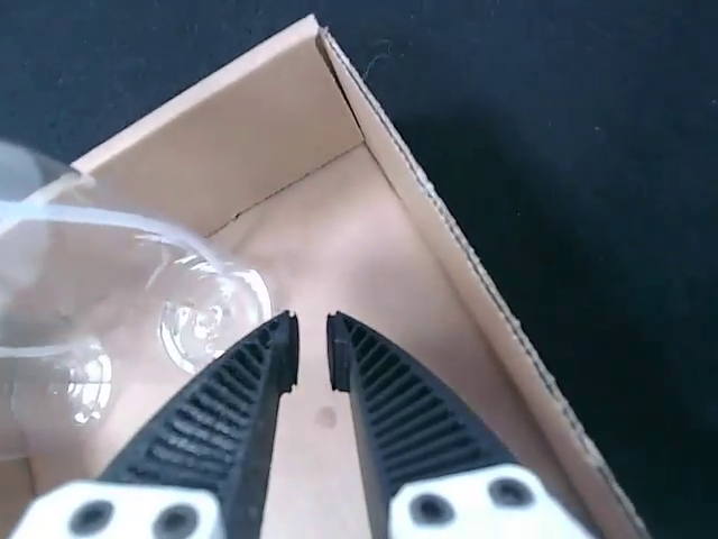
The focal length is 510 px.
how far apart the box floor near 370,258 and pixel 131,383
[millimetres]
roughly 86 mm
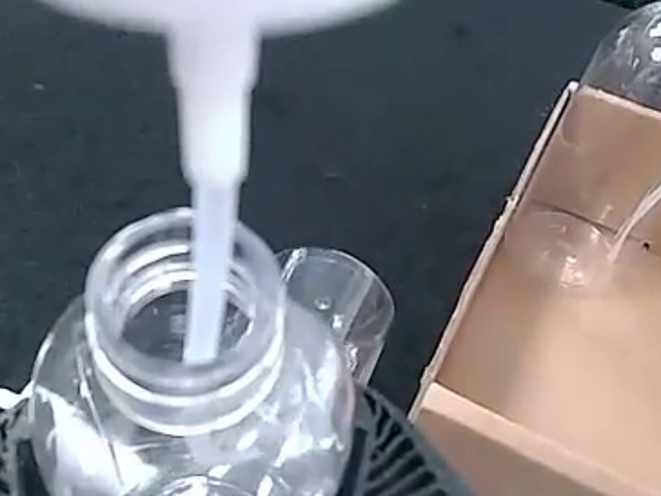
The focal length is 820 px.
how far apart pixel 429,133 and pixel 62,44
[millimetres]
roughly 152 mm
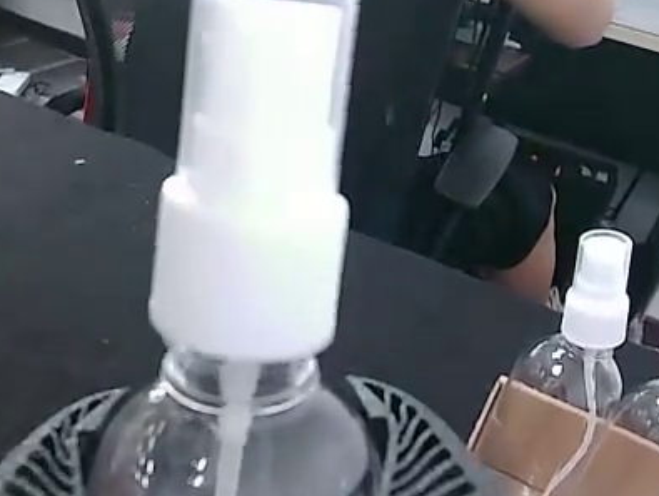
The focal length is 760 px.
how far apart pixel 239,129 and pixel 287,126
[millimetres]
roughly 6 mm
